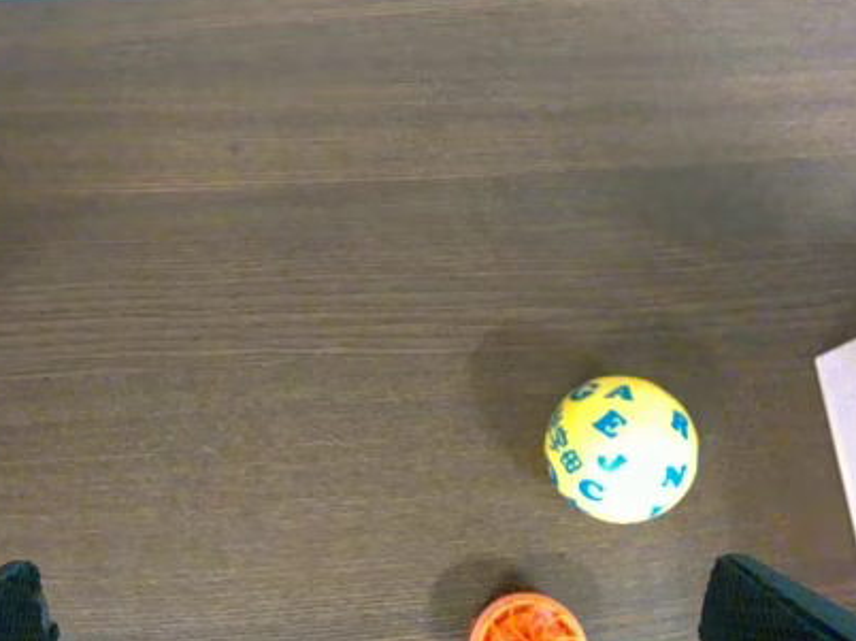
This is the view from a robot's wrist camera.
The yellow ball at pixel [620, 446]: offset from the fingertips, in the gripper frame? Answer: right by 0.098 metres, down by 0.090 metres, forward by 0.173 metres
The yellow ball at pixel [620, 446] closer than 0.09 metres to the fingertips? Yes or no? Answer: no
